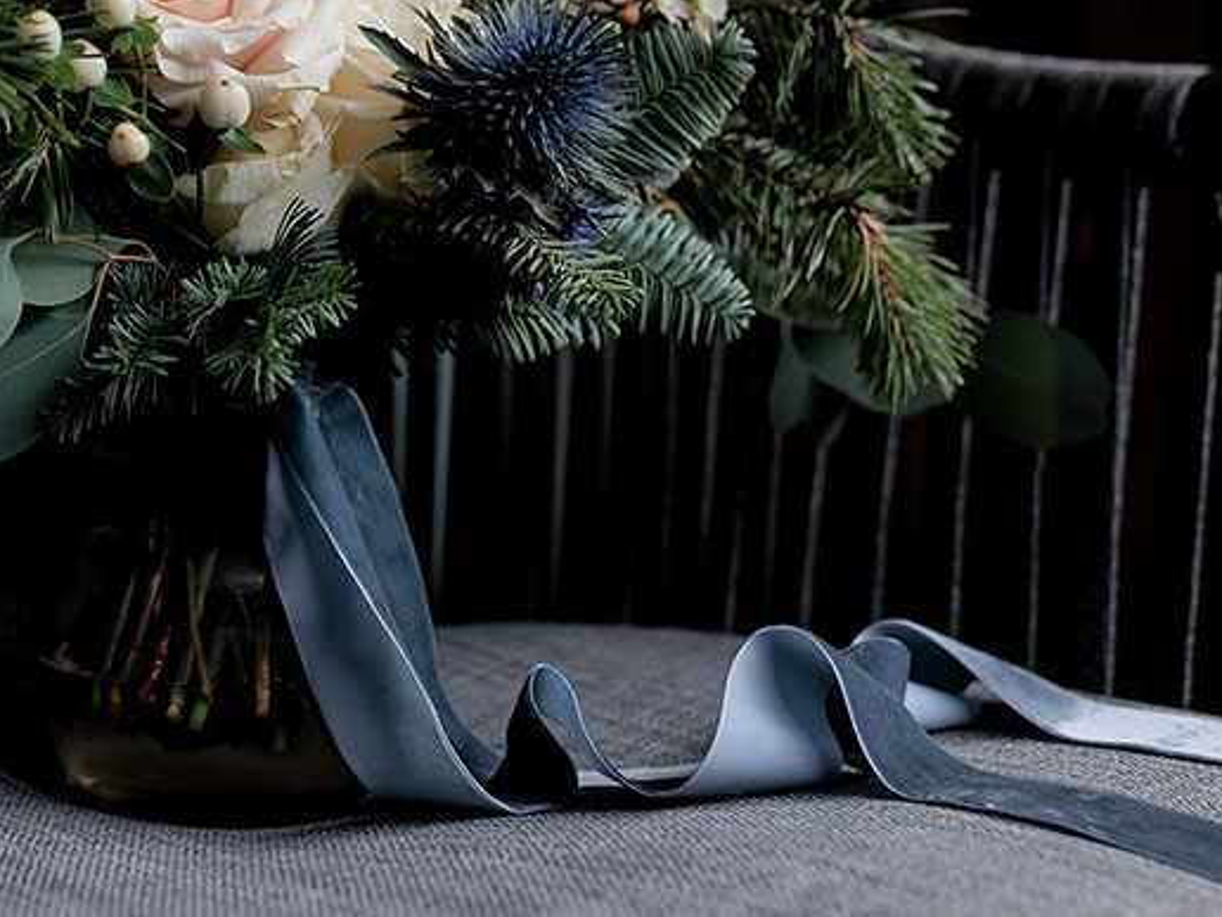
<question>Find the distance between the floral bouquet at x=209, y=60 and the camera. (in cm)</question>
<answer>84.1 cm</answer>
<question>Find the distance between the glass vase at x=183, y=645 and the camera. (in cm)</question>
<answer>86.9 cm</answer>
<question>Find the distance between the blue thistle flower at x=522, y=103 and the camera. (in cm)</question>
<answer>84.0 cm</answer>
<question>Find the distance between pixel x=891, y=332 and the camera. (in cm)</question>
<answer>93.3 cm</answer>
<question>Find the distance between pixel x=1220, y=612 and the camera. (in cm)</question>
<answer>98.9 cm</answer>
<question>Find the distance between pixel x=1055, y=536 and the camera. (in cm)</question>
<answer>104.1 cm</answer>
